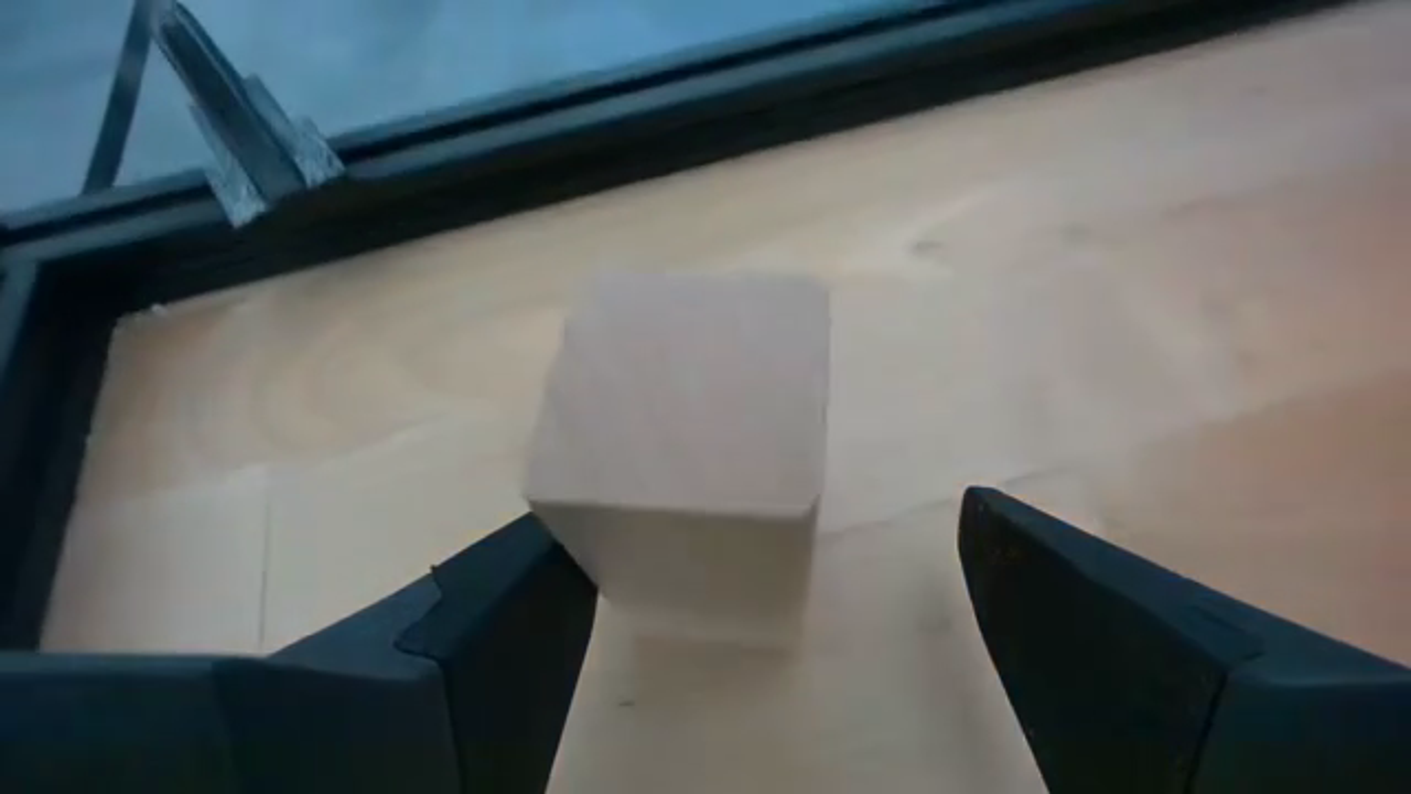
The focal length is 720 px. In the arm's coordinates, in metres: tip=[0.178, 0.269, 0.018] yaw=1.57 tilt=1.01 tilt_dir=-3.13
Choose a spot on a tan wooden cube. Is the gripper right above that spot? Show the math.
Tan wooden cube: pixel (686, 451)
Where the gripper would land: (777, 527)
Offset right in the image ≈ -0.011 m
Offset up in the image ≈ -0.011 m, ignoring height (the point only appears above the landing spot because of the viewpoint)
Image right, in the arm's axes = (cos(yaw), sin(yaw)) = (cos(1.57), sin(1.57)) = (0.001, 1.000)
Image up, in the arm's axes = (-sin(yaw), cos(yaw)) = (-1.000, 0.001)
Move = offset right · image right + offset up · image up = -0.011 · (0.001, 1.000) + (-0.011) · (-1.000, 0.001) = (0.011, -0.011) m
Target = tip + move = (0.178, 0.269) + (0.011, -0.011) = (0.189, 0.258) m
Distance to move = √(0.011² + (-0.011)²) = 0.016 m
Lined up (within 0.02 m)? 0.016 < 0.02, so yes
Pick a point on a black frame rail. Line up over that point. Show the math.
Black frame rail: pixel (664, 111)
Where the gripper would land: (777, 527)
Offset right in the image ≈ -0.020 m
Offset up in the image ≈ 0.103 m
Image right, in the arm's axes = (cos(yaw), sin(yaw)) = (cos(1.57), sin(1.57)) = (0.001, 1.000)
Image up, in the arm's axes = (-sin(yaw), cos(yaw)) = (-1.000, 0.001)
Move = offset right · image right + offset up · image up = -0.020 · (0.001, 1.000) + 0.103 · (-1.000, 0.001) = (-0.103, -0.020) m
Target = tip + move = (0.178, 0.269) + (-0.103, -0.020) = (0.075, 0.249) m
Distance to move = √((-0.103)² + (-0.020)²) = 0.105 m
Lined up to begin with (within 0.02 m)? 0.105 ≥ 0.02, so no
